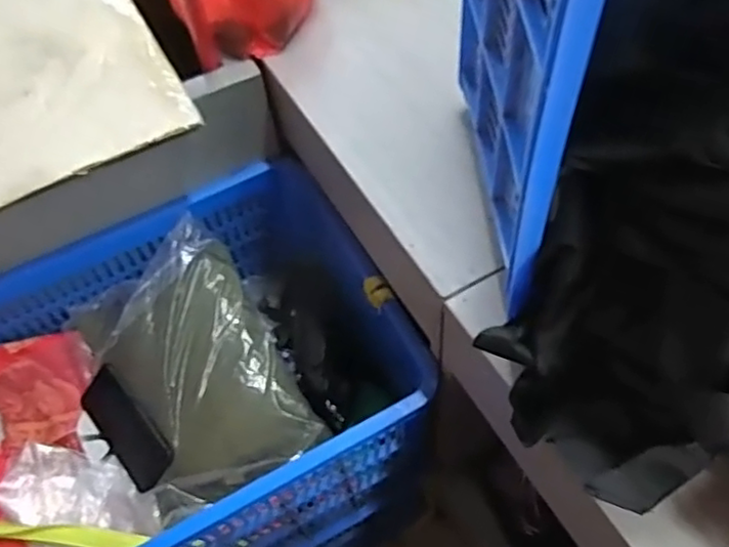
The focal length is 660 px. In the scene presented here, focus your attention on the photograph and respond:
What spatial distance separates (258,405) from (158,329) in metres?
0.164

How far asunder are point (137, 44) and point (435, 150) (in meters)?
0.383

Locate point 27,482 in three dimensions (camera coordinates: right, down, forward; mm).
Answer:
(-417, 263, 833)

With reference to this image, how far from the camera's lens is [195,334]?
2.824 ft

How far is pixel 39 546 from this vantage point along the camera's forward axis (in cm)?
81.4

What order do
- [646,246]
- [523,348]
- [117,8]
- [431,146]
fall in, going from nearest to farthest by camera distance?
[646,246], [523,348], [431,146], [117,8]

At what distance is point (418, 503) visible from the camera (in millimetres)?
1166

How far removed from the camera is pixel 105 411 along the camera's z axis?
892 mm

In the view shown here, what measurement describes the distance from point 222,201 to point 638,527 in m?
0.654

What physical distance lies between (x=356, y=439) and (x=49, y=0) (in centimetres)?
67.2

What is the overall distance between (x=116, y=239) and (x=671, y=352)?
71.1 centimetres

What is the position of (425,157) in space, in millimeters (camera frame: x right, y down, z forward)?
(71, -129, 761)

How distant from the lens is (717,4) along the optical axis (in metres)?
0.354

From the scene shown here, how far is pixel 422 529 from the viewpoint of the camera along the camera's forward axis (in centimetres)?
115.4

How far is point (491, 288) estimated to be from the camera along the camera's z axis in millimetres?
629

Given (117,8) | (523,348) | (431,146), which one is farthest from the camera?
(117,8)

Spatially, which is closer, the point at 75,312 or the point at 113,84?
the point at 113,84

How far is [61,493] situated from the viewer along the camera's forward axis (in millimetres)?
837

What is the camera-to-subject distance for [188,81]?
806mm

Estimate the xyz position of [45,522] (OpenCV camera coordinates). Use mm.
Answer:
(-389, 309, 817)

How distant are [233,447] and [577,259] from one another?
51.6cm

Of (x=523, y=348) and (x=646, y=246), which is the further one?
(x=523, y=348)

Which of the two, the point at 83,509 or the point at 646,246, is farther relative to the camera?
the point at 83,509
